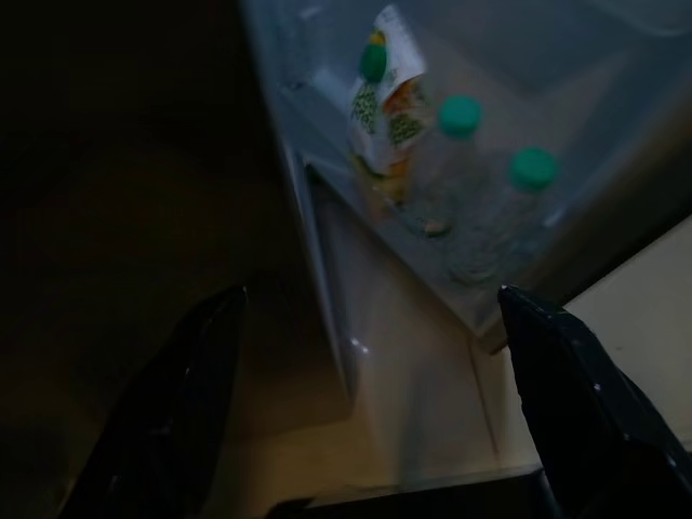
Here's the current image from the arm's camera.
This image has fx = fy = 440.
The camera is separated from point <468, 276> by 43.4 cm.
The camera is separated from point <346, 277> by 76.8 cm.
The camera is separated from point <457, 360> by 71.7 cm.
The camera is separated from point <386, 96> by 32.9 cm.
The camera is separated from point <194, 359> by 7.9 cm.
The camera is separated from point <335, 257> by 78.5 cm.
